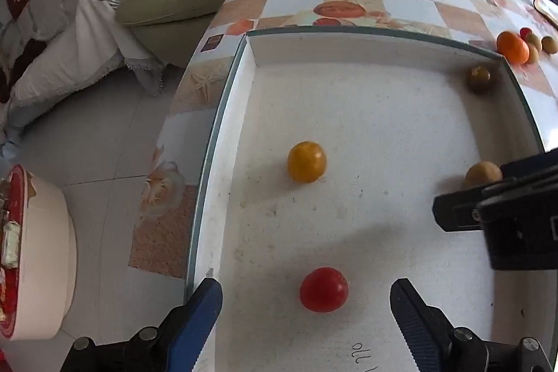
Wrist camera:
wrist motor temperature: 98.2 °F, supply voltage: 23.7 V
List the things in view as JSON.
["white tray", "small tomato-like fruits", "black gripper parts", "patterned tablecloth", "tiled floor", "green cushion", "white fabric", "pale container with red rim"]
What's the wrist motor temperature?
The wrist motor temperature is 98.2 °F.
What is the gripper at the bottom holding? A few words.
Nothing, it's open
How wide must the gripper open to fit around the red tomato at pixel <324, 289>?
0.9 in
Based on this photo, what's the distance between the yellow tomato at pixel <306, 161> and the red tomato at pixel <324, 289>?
2.6 in
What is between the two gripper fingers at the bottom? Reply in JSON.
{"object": "red tomato"}
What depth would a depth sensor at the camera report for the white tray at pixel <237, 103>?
6.1 in
